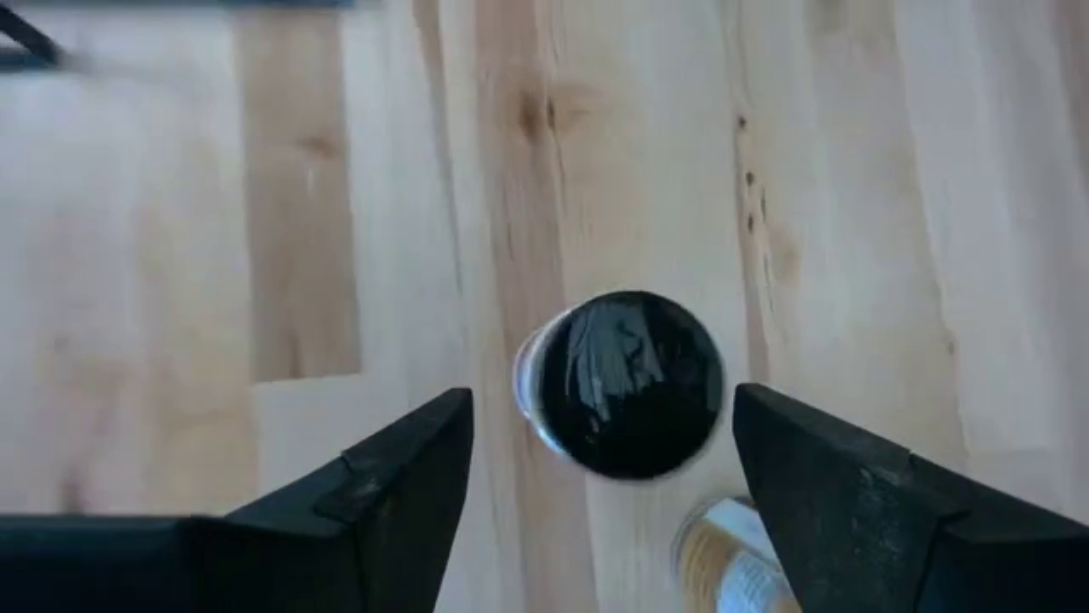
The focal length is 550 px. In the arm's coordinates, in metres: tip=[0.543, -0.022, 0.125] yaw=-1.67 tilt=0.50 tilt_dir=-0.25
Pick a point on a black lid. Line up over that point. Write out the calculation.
Black lid: at (633, 375)
Where the gripper would land: (589, 405)
Offset right in the picture: about 0.010 m
Offset up in the picture: about 0.007 m
Picture right, in the arm's axes = (cos(yaw), sin(yaw)) = (cos(-1.67), sin(-1.67)) = (-0.099, -0.995)
Picture up, in the arm's axes = (-sin(yaw), cos(yaw)) = (0.995, -0.099)
Move = offset right * picture right + offset up * picture up = 0.010 * (-0.099, -0.995) + 0.007 * (0.995, -0.099) = (0.006, -0.011) m
Target = tip + move = (0.543, -0.022) + (0.006, -0.011) = (0.549, -0.033) m
Distance to move = sqrt(0.006^2 + (-0.011)^2) = 0.013 m
Lined up to begin with (within 0.02 m)? 0.013 < 0.02, so yes
